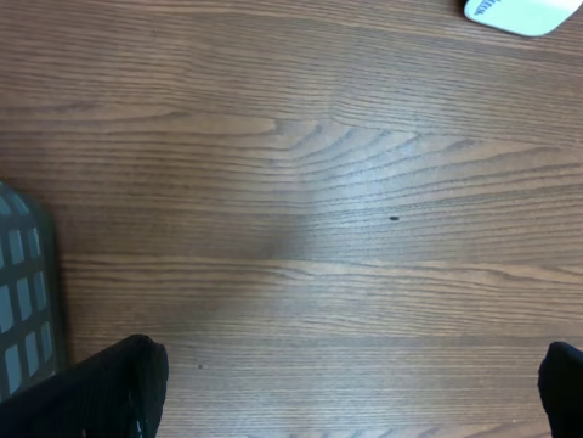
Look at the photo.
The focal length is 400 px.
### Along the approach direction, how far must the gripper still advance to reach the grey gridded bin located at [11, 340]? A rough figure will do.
10 cm

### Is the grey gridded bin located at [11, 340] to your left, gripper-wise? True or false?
True

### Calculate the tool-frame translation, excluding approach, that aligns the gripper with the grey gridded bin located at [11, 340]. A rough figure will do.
Left 20 cm, then down 9 cm

